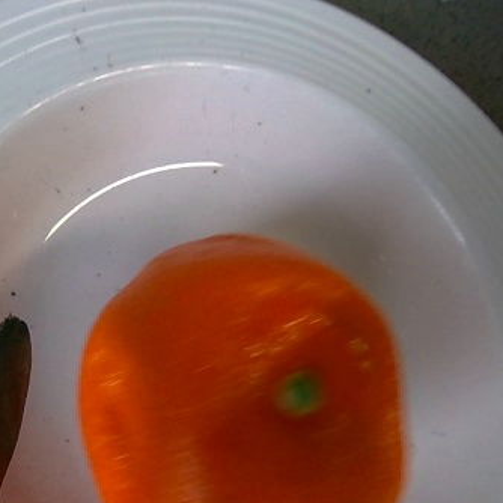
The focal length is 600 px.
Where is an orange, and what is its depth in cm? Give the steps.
Pixel: (241, 386)
Edges: (80, 400), (399, 400)
Apparent size = 399 - 80 = 319 px
Real size ~ 6.4 cm
Distance = focal length * real size / apparent size = 600 * 6.4 / 319 = 12.0 cm
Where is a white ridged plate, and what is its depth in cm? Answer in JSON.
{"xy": [91, 122], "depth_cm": 16.4}
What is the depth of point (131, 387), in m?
0.11
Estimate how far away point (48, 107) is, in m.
0.16
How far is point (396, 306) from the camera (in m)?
0.18
